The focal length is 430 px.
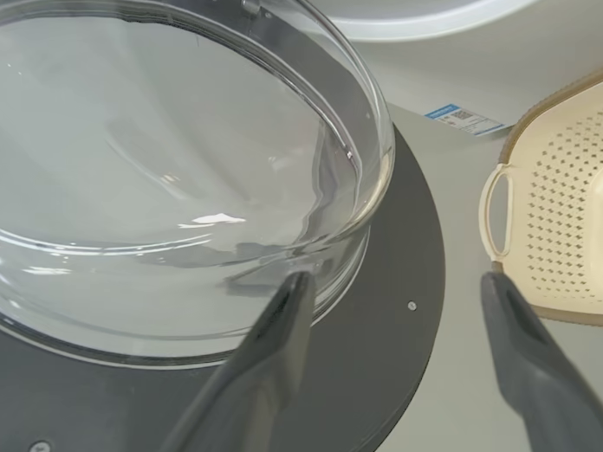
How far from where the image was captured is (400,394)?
0.770 feet

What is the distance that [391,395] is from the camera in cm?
23.2

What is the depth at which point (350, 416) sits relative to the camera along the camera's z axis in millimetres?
225

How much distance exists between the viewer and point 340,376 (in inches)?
9.05

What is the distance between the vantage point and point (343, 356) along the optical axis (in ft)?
0.769

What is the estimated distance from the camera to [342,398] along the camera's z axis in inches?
8.93

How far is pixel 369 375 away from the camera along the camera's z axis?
0.233m
